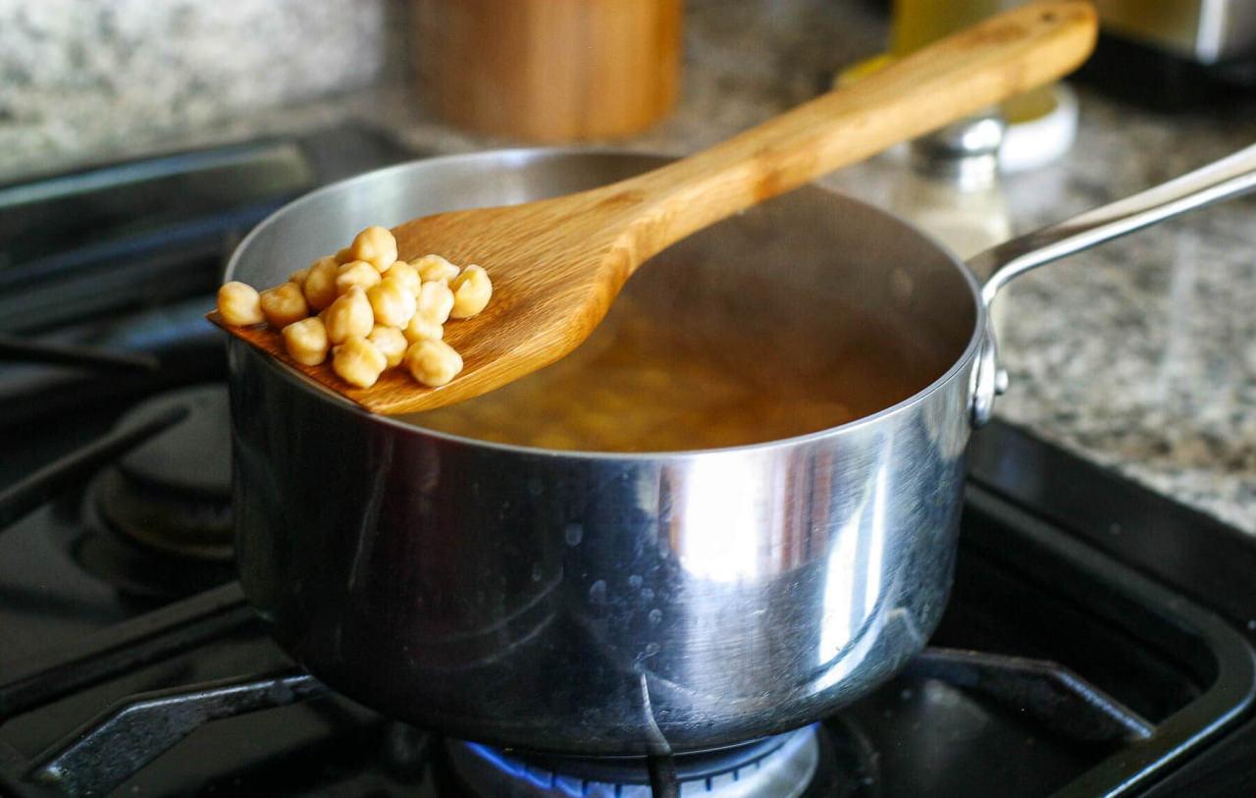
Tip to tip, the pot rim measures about 174 millimeters.
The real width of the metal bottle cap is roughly 31 millimeters.
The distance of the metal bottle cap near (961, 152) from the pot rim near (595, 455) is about 289 millimeters.
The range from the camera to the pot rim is 451 millimeters.
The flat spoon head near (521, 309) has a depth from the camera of 531 millimeters.
